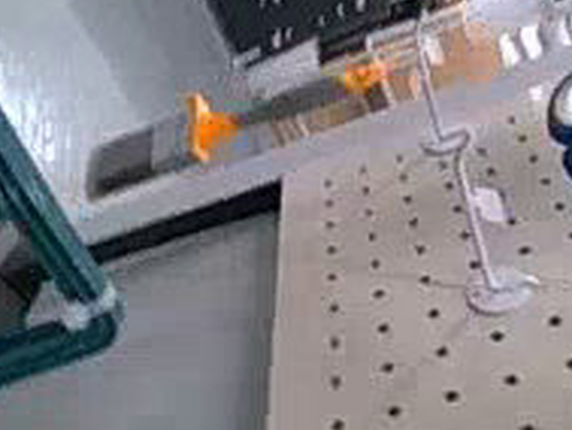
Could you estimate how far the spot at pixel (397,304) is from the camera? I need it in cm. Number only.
37.0

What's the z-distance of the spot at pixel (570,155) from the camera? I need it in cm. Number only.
28.0

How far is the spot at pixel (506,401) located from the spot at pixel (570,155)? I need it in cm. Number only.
11.4

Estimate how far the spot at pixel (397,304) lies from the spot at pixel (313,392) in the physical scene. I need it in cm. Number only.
7.1

